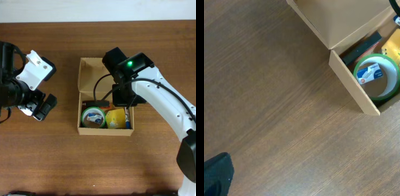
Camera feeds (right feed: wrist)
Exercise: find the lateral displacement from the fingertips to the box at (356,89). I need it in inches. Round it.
Best guess: 2in to the right.

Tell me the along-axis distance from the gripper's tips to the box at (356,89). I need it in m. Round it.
Roughly 0.21m ahead of the tips.

